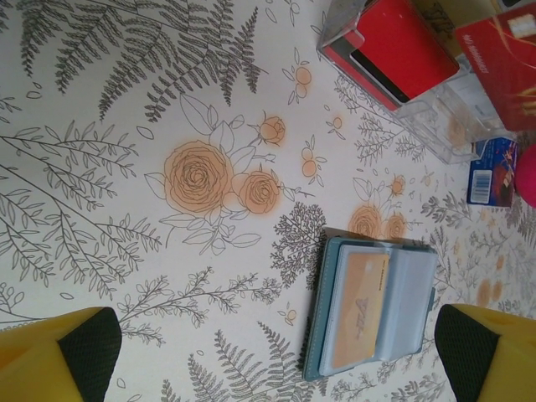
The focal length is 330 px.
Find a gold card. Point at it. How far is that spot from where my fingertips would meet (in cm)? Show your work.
Where the fingertips would meet: pixel (277, 320), depth ~ 9.4 cm
Gold card: pixel (365, 280), depth ~ 25.0 cm
Forward = object depth - fingertip depth = 25.0 - 9.4 = 15.6 cm
Right of the fingertips ~ 7.1 cm
Down from the fingertips ~ 2.6 cm
Total distance = sqrt(forward**2 + right**2 + down**2) = sqrt(15.6**2 + 7.1**2 + 2.6**2) = 17.3 cm
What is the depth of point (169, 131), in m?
0.168
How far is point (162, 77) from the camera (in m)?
0.164
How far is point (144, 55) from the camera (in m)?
0.158
